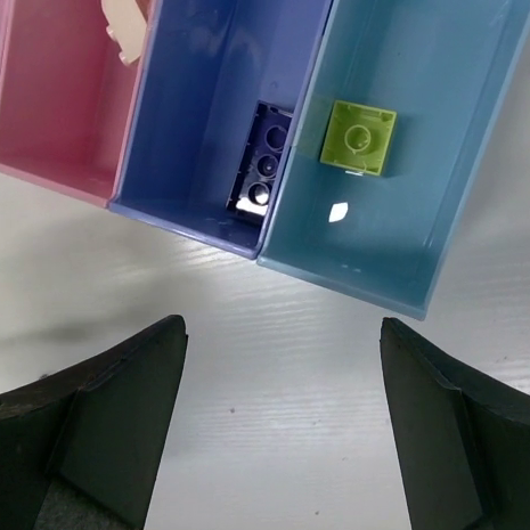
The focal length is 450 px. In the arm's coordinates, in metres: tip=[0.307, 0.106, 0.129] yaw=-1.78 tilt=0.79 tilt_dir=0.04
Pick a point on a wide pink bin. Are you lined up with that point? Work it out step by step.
Wide pink bin: at (64, 86)
Spot straight below the gripper: (339, 282)
Gap right in the picture ~ -0.148 m
Gap up in the picture ~ 0.111 m
Picture right, in the arm's axes = (cos(yaw), sin(yaw)) = (cos(-1.78), sin(-1.78)) = (-0.208, -0.978)
Picture up, in the arm's axes = (-sin(yaw), cos(yaw)) = (0.978, -0.208)
Move = gap right * picture right + gap up * picture up = -0.148 * (-0.208, -0.978) + 0.111 * (0.978, -0.208) = (0.139, 0.122) m
Goal = tip + move = (0.307, 0.106) + (0.139, 0.122) = (0.446, 0.228) m
Distance to move = sqrt(0.139**2 + 0.122**2) = 0.185 m
Lined up (within 0.02 m)? 0.185 >= 0.02, so no
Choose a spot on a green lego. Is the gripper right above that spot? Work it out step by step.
Green lego: at (360, 130)
Spot straight below the gripper: (339, 282)
Gap right in the picture ~ 0.014 m
Gap up in the picture ~ 0.081 m
Picture right, in the arm's axes = (cos(yaw), sin(yaw)) = (cos(-1.78), sin(-1.78)) = (-0.208, -0.978)
Picture up, in the arm's axes = (-sin(yaw), cos(yaw)) = (0.978, -0.208)
Move = gap right * picture right + gap up * picture up = 0.014 * (-0.208, -0.978) + 0.081 * (0.978, -0.208) = (0.076, -0.031) m
Goal = tip + move = (0.307, 0.106) + (0.076, -0.031) = (0.383, 0.075) m
Distance to move = sqrt(0.076**2 + (-0.031)**2) = 0.082 m
Lined up (within 0.02 m)? 0.082 >= 0.02, so no
